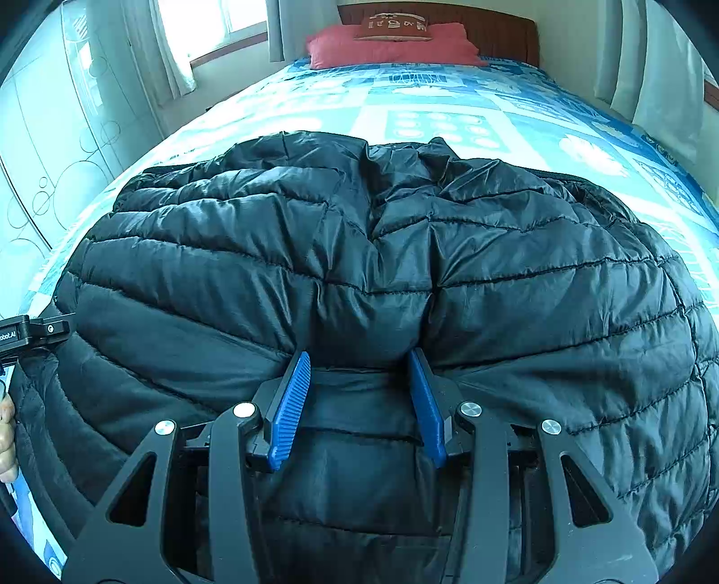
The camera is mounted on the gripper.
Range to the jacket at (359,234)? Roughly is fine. 0.13 m, roughly.
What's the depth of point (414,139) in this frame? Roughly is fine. It's roughly 0.29 m from the lens.
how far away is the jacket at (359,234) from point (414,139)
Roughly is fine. I'd say 0.24 m.
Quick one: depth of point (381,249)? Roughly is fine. 0.12 m from the camera.
